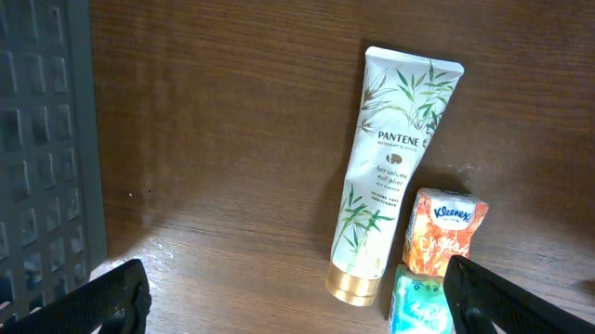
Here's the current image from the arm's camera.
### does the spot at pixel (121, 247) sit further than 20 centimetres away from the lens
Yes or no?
yes

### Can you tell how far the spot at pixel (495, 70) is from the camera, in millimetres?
244 millimetres

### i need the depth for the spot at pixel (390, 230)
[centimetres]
24.4 centimetres

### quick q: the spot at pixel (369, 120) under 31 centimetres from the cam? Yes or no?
yes

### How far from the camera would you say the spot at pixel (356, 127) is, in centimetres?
26.8 centimetres

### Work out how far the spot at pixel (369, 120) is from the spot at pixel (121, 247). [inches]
11.7 inches

